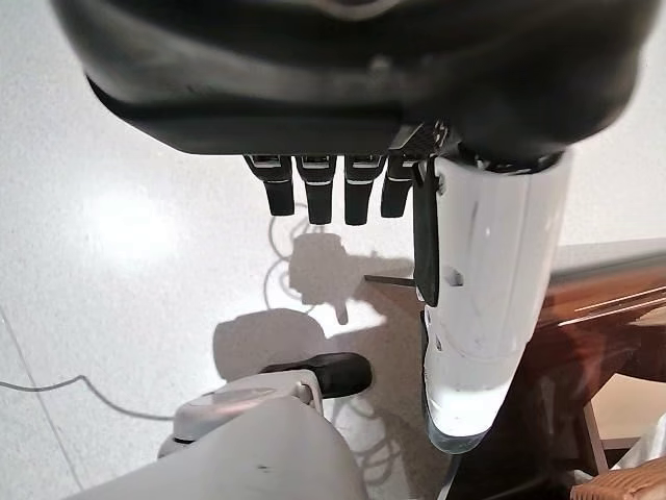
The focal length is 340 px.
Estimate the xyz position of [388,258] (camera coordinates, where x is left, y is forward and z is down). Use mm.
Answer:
(-83, 603, 25)

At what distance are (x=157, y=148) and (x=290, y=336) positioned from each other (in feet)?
1.341

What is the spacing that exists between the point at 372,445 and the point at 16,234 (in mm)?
677

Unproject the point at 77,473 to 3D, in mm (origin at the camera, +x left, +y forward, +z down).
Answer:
(394, 497, 339)

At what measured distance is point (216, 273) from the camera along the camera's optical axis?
0.567 metres

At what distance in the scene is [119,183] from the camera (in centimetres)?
58.4

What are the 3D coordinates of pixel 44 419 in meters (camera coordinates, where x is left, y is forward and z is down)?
(0.452, 0.507, 0.264)

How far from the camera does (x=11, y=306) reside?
1.748 ft

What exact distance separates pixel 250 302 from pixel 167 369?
6.35 inches

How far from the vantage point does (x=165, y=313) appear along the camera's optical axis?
1.798 ft

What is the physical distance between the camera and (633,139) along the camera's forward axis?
65.6cm

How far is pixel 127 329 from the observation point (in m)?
0.539

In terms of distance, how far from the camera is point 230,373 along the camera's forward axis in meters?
0.539

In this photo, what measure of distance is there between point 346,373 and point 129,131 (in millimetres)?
567

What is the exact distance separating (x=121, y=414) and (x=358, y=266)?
0.436 metres

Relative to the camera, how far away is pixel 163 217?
1.899ft

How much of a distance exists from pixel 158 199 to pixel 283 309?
0.948ft

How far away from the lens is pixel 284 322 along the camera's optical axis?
0.563m
